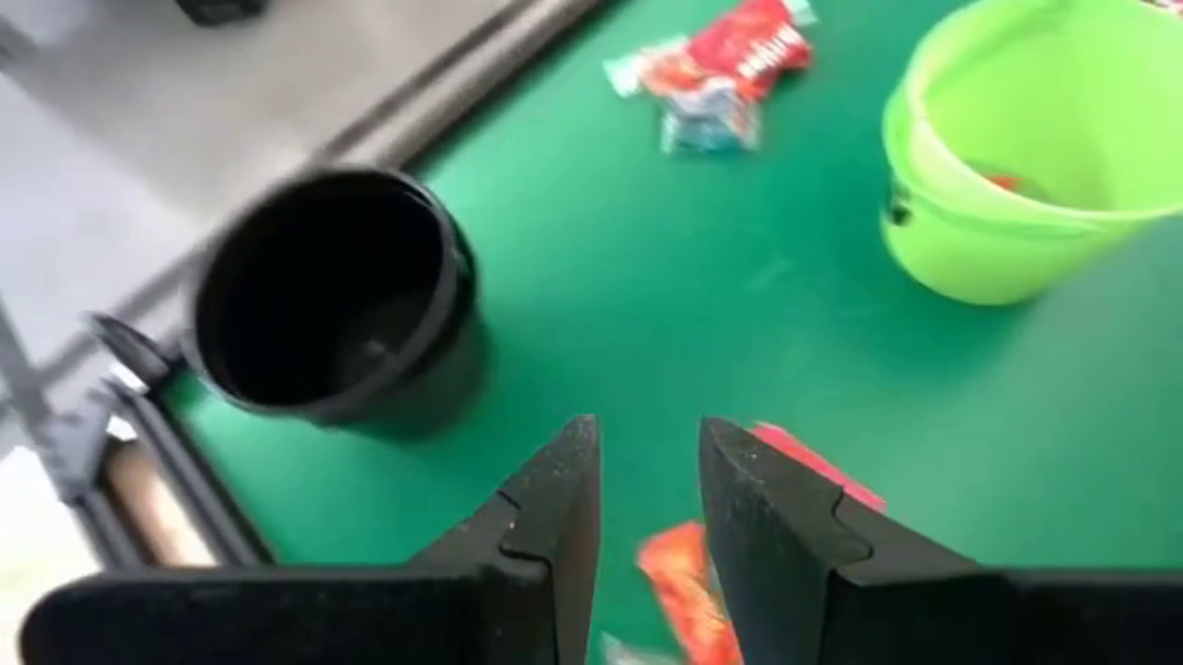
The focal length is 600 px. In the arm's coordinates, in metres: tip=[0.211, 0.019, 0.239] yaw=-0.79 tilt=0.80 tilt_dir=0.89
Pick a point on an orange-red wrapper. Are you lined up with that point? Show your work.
Orange-red wrapper: pixel (681, 577)
Spot straight below the gripper: (665, 561)
Gap right in the image ≈ 0.008 m
Gap up in the image ≈ -0.008 m
Image right, in the arm's axes = (cos(yaw), sin(yaw)) = (cos(-0.79), sin(-0.79)) = (0.704, -0.710)
Image up, in the arm's axes = (-sin(yaw), cos(yaw)) = (0.710, 0.704)
Move = gap right · image right + gap up · image up = 0.008 · (0.704, -0.710) + (-0.008) · (0.710, 0.704) = (0.000, -0.011) m
Target = tip + move = (0.211, 0.019) + (0.000, -0.011) = (0.211, 0.008) m
Distance to move = √(0.000² + (-0.011)²) = 0.011 m
Lined up (within 0.02 m)? 0.011 < 0.02, so yes
